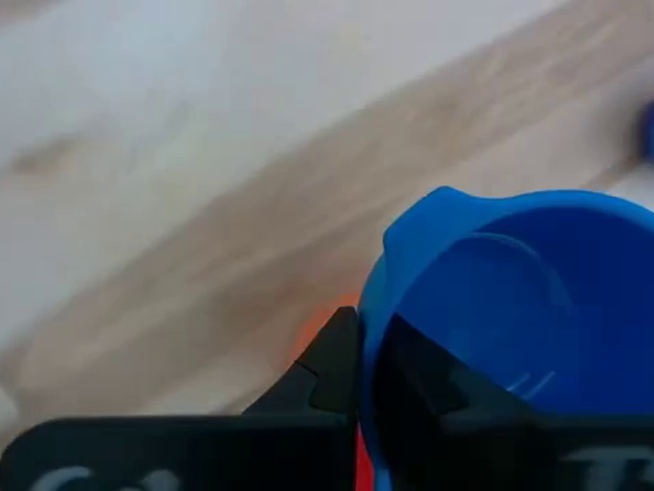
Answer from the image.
What's the depth of the spot at pixel column 568, row 201 in this frame? No need to be exact. Answer in a sentence.
Answer: The camera is 4 inches from the spot at pixel column 568, row 201.
Where along the depth axis is the spot at pixel column 408, row 191, counting from the camera? No need to be exact. Answer in a sentence.
Answer: The depth is 8 inches.
Along the viewing direction, how far away is the large light blue measuring cup at column 564, row 307? No need to be exact. Tell me briefly.
Answer: Roughly 5 inches from the viewpoint.
